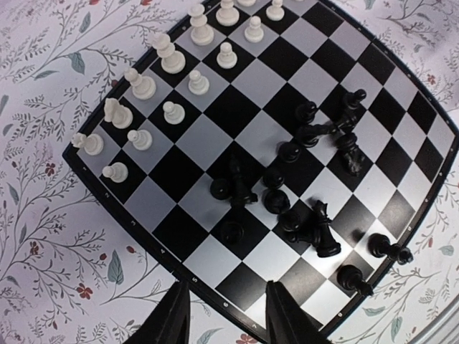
### Is the board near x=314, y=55 left or right of the gripper, and by how much? No need to be exact.
right 7 centimeters

### Give me the side offset to the small black pawn near x=380, y=247, measured from the fingertips. No need to be exact.
right 12 centimeters

### If the end effector travels 29 centimeters straight along where it's pointed, does it stop short of the board? (yes/no)
no

### Along the approach axis, how far is the small black pawn near x=380, y=247 ahead of the jaws? No need to be exact.
5 centimeters

